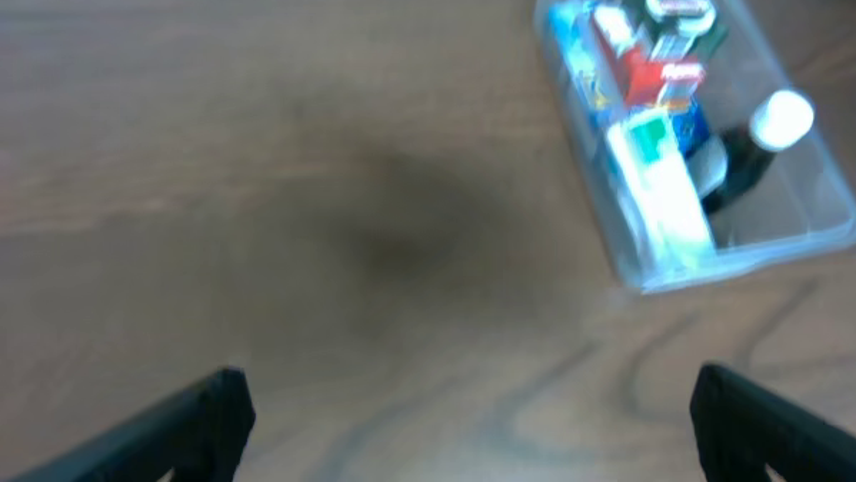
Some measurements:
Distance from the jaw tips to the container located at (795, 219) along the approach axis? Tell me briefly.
Roughly 8.7 in ahead of the tips.
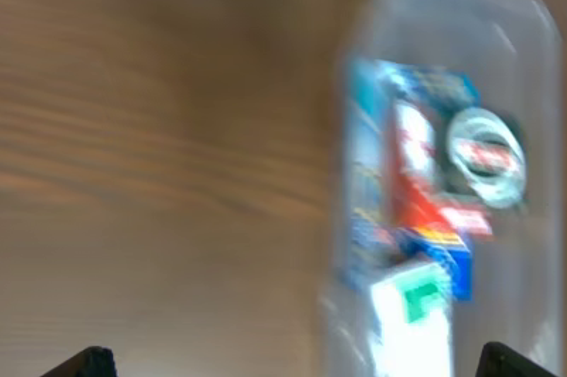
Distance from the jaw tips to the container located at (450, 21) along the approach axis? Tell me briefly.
Roughly 10.1 in ahead of the tips.
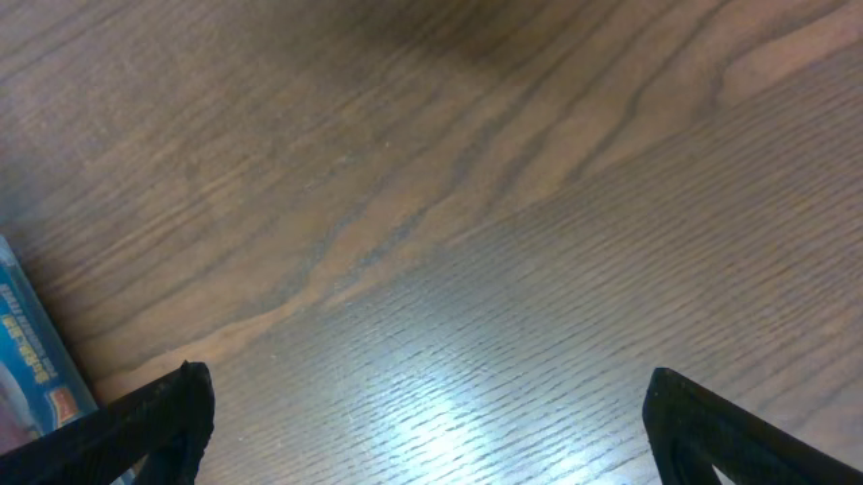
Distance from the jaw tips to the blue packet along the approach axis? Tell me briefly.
Roughly 4.2 in ahead of the tips.
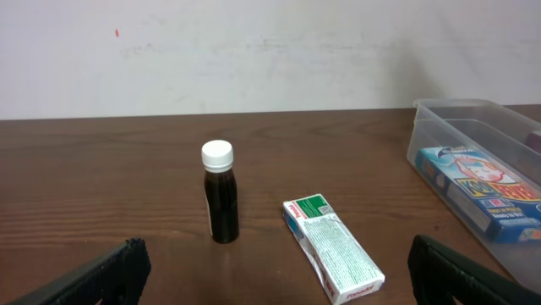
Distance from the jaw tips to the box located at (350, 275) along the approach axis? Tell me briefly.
Roughly 3.9 in ahead of the tips.
